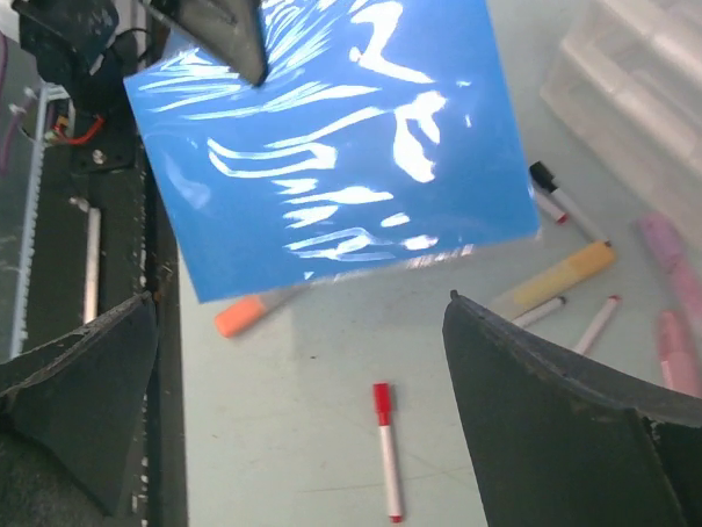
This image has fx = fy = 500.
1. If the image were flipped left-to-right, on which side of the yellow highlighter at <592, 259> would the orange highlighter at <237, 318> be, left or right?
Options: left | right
right
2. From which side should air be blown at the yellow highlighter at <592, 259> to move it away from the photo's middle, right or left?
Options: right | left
left
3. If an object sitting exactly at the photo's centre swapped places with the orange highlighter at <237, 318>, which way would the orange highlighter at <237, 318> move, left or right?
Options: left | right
right
